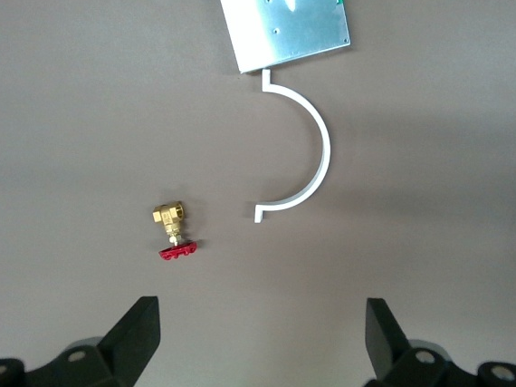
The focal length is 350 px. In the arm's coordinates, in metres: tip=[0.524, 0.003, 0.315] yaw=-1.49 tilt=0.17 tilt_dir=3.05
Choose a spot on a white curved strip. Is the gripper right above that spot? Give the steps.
White curved strip: pixel (326, 153)
Spot straight below the gripper: (283, 170)
Gap right in the picture ≈ 0.055 m
Gap up in the picture ≈ 0.027 m
Picture right, in the arm's axes = (cos(yaw), sin(yaw)) = (cos(-1.49), sin(-1.49)) = (0.081, -0.997)
Picture up, in the arm's axes = (-sin(yaw), cos(yaw)) = (0.997, 0.081)
Move = gap right · picture right + gap up · picture up = 0.055 · (0.081, -0.997) + 0.027 · (0.997, 0.081) = (0.031, -0.053) m
Target = tip + move = (0.524, 0.003) + (0.031, -0.053) = (0.555, -0.050) m
Length of the move = √(0.031² + (-0.053)²) = 0.061 m
Lined up (within 0.02 m)? 0.061 ≥ 0.02, so no
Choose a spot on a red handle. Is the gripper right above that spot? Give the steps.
Red handle: pixel (178, 251)
Spot straight below the gripper: (283, 170)
Gap right in the picture ≈ -0.144 m
Gap up in the picture ≈ -0.104 m
Picture right, in the arm's axes = (cos(yaw), sin(yaw)) = (cos(-1.49), sin(-1.49)) = (0.081, -0.997)
Picture up, in the arm's axes = (-sin(yaw), cos(yaw)) = (0.997, 0.081)
Move = gap right · picture right + gap up · picture up = -0.144 · (0.081, -0.997) + (-0.104) · (0.997, 0.081) = (-0.115, 0.135) m
Target = tip + move = (0.524, 0.003) + (-0.115, 0.135) = (0.409, 0.138) m
Length of the move = √((-0.115)² + 0.135²) = 0.177 m
Lined up (within 0.02 m)? 0.177 ≥ 0.02, so no
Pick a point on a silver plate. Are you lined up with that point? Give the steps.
Silver plate: pixel (283, 14)
Spot straight below the gripper: (283, 170)
Gap right in the picture ≈ 0.006 m
Gap up in the picture ≈ 0.186 m
Picture right, in the arm's axes = (cos(yaw), sin(yaw)) = (cos(-1.49), sin(-1.49)) = (0.081, -0.997)
Picture up, in the arm's axes = (-sin(yaw), cos(yaw)) = (0.997, 0.081)
Move = gap right · picture right + gap up · picture up = 0.006 · (0.081, -0.997) + 0.186 · (0.997, 0.081) = (0.186, 0.009) m
Target = tip + move = (0.524, 0.003) + (0.186, 0.009) = (0.710, 0.012) m
Length of the move = √(0.186² + 0.009²) = 0.186 m
Lined up (within 0.02 m)? 0.186 ≥ 0.02, so no
